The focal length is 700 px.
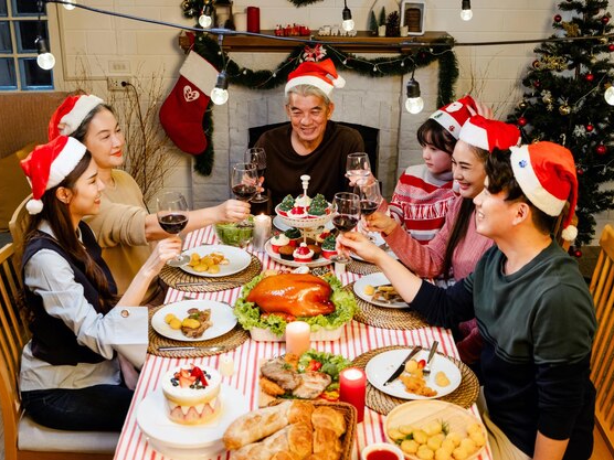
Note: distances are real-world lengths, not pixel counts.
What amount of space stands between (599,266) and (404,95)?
8.18 ft

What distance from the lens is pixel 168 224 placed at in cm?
203

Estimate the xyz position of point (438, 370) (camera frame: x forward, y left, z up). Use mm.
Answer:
(1803, -339, -360)

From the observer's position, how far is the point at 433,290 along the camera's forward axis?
6.81 ft

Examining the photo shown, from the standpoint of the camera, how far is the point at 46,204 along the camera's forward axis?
6.79ft

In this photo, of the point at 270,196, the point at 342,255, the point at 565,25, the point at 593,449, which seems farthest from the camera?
the point at 565,25

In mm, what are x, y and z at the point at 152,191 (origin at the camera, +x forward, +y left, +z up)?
(4907, 1071, 269)

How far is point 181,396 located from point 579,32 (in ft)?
11.6

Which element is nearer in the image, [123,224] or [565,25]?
[123,224]

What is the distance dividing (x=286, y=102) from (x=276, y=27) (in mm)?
1413

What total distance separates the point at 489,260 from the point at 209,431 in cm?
92

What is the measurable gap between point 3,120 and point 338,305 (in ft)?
9.49

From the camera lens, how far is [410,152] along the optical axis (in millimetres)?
4669

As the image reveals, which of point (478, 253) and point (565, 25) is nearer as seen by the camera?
point (478, 253)

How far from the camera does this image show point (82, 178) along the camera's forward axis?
2107 mm

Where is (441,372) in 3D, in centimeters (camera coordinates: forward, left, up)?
(178, -34, -36)

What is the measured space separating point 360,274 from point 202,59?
98.7 inches

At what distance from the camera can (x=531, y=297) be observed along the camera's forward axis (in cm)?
172

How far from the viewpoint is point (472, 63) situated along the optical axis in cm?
461

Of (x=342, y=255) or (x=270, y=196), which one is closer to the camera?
(x=342, y=255)

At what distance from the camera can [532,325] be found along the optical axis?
171cm

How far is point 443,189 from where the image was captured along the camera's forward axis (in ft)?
9.17

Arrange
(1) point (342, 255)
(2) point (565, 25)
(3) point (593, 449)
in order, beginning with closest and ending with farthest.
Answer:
(3) point (593, 449)
(1) point (342, 255)
(2) point (565, 25)
